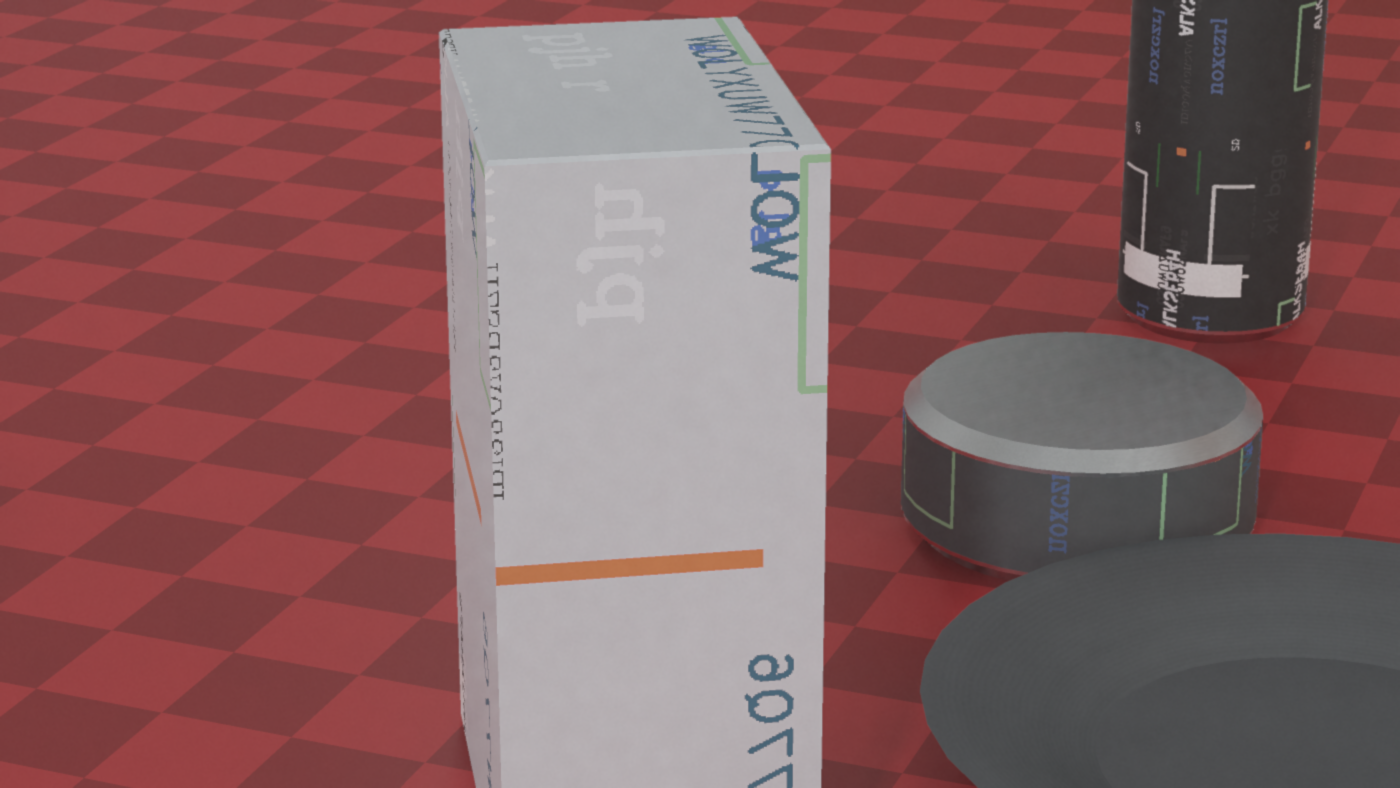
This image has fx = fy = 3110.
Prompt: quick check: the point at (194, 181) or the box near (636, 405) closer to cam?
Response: the box near (636, 405)

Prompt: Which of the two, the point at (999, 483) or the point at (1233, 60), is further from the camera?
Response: the point at (1233, 60)

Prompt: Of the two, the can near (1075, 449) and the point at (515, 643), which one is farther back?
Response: the can near (1075, 449)

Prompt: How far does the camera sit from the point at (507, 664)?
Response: around 0.555 m

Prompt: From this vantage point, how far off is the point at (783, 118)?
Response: around 0.544 m

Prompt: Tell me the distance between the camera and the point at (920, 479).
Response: around 0.729 m

